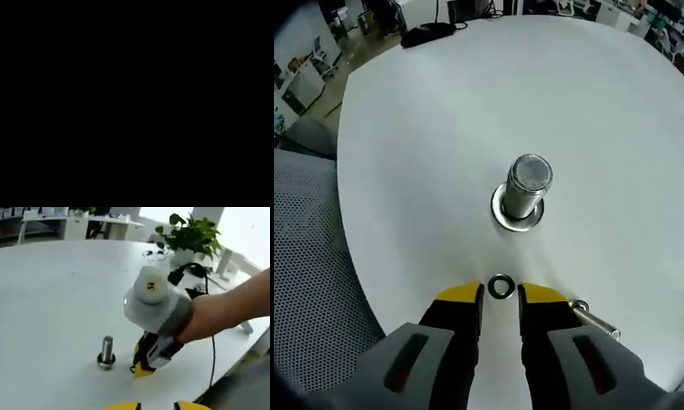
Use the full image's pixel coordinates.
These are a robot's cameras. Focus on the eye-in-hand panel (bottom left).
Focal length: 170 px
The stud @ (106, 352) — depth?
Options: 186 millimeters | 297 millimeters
297 millimeters
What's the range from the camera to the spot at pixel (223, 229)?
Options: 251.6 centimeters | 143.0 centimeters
251.6 centimeters
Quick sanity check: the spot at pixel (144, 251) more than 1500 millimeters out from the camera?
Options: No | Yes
No
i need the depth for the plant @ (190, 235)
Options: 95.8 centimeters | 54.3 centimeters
95.8 centimeters
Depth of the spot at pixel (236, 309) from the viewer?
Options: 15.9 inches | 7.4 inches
7.4 inches
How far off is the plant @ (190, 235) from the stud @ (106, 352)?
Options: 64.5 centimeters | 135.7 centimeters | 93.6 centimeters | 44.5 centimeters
93.6 centimeters
